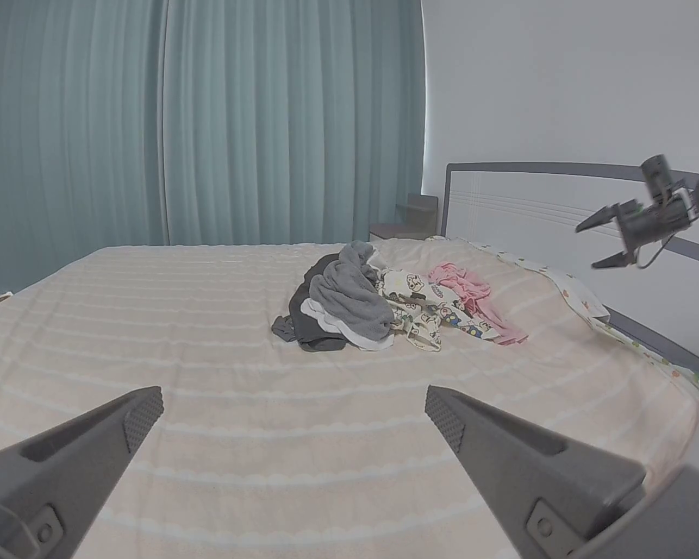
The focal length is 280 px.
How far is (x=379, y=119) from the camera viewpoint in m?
1.689

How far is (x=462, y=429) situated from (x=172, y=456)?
15.14 inches

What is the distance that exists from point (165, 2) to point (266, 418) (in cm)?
212.9

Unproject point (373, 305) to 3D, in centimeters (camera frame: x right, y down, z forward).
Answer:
(5.5, 5.8, 64.6)

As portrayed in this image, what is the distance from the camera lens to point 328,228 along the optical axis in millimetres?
1788

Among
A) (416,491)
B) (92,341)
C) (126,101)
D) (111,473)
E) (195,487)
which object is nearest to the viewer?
(111,473)

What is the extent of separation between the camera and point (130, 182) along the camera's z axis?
126.5cm

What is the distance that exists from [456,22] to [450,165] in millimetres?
859

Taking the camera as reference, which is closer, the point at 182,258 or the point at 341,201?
the point at 182,258

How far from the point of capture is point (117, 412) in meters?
0.062

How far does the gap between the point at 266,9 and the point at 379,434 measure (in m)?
2.054

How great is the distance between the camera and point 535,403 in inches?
17.54

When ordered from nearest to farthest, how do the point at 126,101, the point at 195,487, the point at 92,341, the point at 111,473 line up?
the point at 111,473 → the point at 195,487 → the point at 92,341 → the point at 126,101

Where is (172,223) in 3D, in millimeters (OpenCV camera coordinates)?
(-1045, -327, 1439)

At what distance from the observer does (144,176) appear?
4.201 feet

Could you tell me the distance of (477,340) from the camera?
64.2 cm

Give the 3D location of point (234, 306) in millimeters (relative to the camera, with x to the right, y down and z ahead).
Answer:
(-311, 79, 729)

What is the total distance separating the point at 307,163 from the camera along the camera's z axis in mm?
1594

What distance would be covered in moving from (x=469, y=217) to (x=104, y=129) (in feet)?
7.027

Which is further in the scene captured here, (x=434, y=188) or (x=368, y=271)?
(x=434, y=188)

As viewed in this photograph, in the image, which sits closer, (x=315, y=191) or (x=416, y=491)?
(x=416, y=491)

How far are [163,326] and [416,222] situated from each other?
1.611m

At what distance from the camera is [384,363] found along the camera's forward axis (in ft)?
1.814
